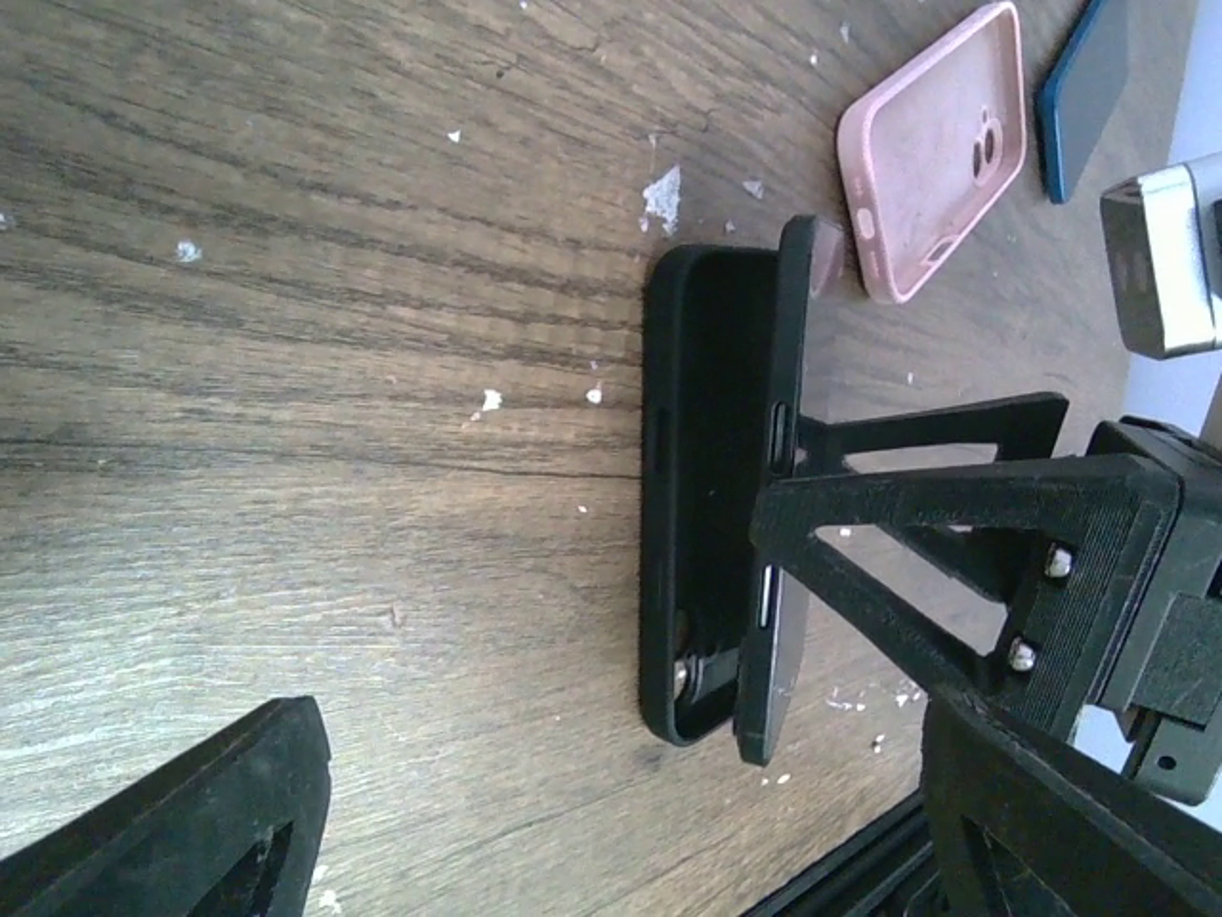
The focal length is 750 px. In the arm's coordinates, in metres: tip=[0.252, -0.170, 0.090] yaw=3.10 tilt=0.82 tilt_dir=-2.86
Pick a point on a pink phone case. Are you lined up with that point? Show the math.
Pink phone case: at (930, 144)
Spot straight below the gripper: (331, 580)
Gap right in the image ≈ 0.265 m
Gap up in the image ≈ 0.121 m
Image right, in the arm's axes = (cos(yaw), sin(yaw)) = (cos(3.10), sin(3.10)) = (-0.999, 0.042)
Image up, in the arm's axes = (-sin(yaw), cos(yaw)) = (-0.042, -0.999)
Move = gap right · image right + gap up · image up = 0.265 · (-0.999, 0.042) + 0.121 · (-0.042, -0.999) = (-0.270, -0.110) m
Goal = tip + move = (0.252, -0.170) + (-0.270, -0.110) = (-0.018, -0.280) m
Length of the move = √((-0.270)² + (-0.110)²) = 0.292 m
Lined up (within 0.02 m)? 0.292 ≥ 0.02, so no
